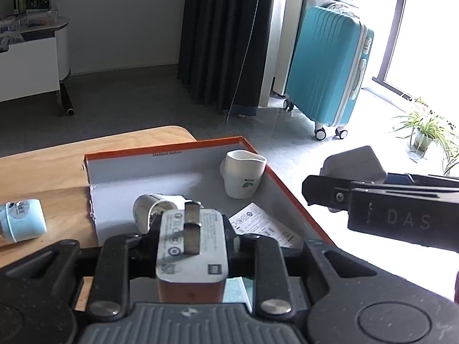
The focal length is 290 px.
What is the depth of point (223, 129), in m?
1.30
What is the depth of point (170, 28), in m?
1.58
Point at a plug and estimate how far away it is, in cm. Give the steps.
Pixel: (191, 246)
Opposite edges: (157, 252), (226, 252)
Size in the image = 226 - 157 = 69 px
Real size ≈ 2.4 cm
Depth = focal length * real size / size in the image = 290 * 2.4 / 69 = 10.1 cm
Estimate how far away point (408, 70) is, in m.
1.91
